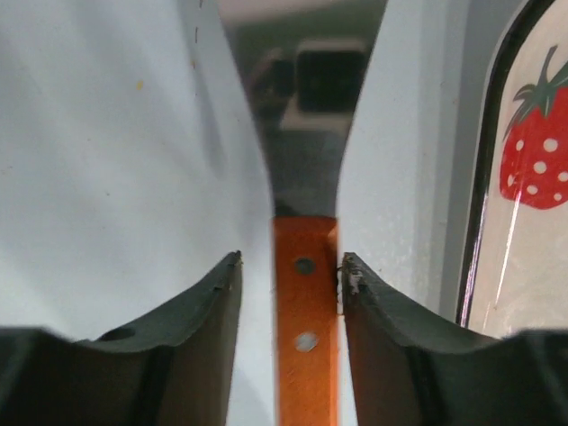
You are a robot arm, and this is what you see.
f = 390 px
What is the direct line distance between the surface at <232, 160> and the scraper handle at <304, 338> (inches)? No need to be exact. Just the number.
3
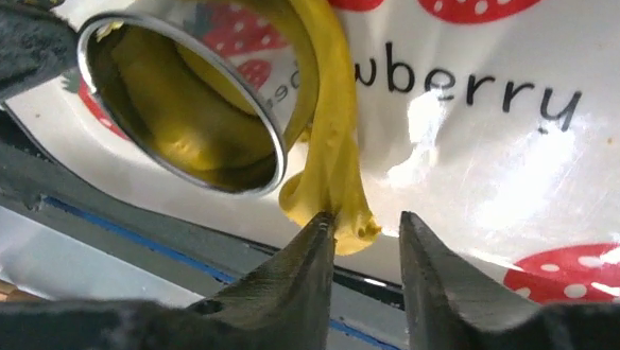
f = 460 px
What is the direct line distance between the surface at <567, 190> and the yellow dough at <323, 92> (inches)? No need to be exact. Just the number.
3
